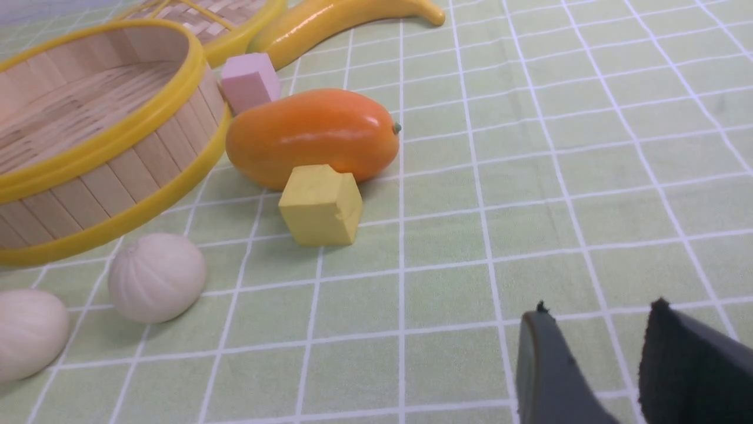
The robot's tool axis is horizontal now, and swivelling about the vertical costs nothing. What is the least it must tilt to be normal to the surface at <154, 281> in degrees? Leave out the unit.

43

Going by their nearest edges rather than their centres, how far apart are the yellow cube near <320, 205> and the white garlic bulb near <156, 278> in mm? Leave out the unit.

50

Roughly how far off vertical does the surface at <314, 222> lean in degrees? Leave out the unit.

1

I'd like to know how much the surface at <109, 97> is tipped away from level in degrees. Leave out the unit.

2

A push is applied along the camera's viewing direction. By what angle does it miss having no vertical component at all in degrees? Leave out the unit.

42

